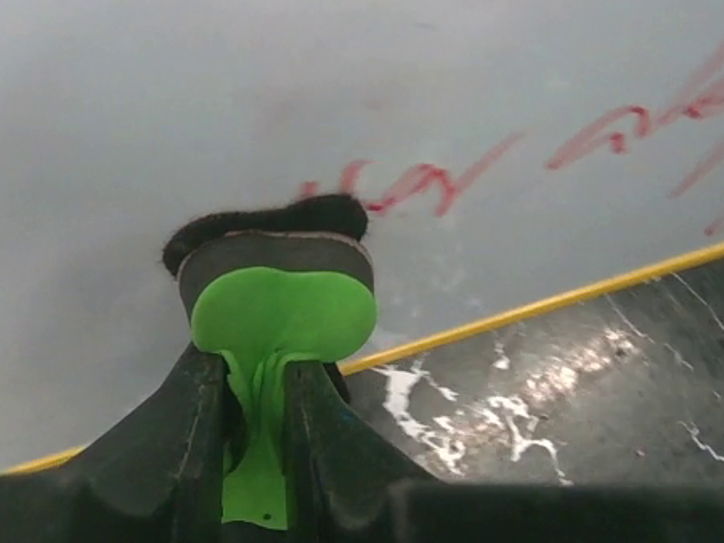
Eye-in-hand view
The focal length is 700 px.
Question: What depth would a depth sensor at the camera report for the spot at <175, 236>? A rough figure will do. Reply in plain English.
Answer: Approximately 113 millimeters.

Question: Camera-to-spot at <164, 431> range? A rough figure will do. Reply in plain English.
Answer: Approximately 92 millimeters.

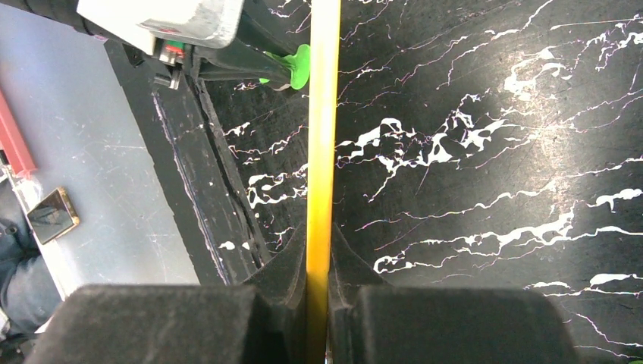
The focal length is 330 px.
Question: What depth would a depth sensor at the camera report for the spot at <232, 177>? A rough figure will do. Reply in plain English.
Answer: Approximately 431 millimeters.

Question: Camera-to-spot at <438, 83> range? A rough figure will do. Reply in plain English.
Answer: Approximately 297 millimeters.

